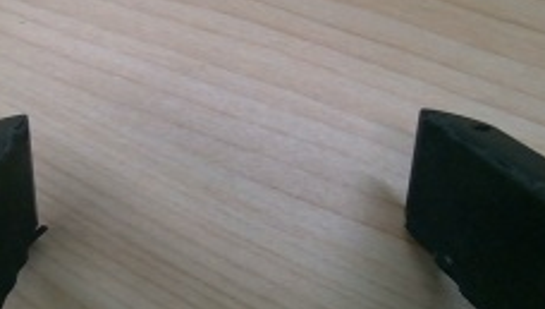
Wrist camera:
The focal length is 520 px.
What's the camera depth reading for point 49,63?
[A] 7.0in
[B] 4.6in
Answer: [B]
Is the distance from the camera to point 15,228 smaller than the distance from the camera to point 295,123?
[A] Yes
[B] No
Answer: [A]
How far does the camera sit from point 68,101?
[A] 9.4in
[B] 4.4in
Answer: [B]
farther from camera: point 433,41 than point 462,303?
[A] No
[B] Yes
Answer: [B]
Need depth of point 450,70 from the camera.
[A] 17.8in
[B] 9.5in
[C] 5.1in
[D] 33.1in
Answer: [C]
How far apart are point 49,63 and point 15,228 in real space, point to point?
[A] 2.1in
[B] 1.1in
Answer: [A]
